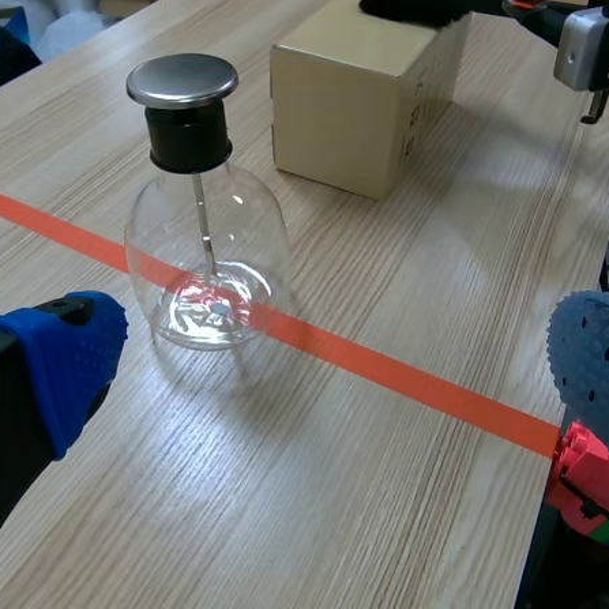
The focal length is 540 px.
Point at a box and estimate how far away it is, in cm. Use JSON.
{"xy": [363, 85], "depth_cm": 35.6}
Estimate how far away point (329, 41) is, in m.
0.371
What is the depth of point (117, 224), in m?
0.405
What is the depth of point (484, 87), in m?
0.527
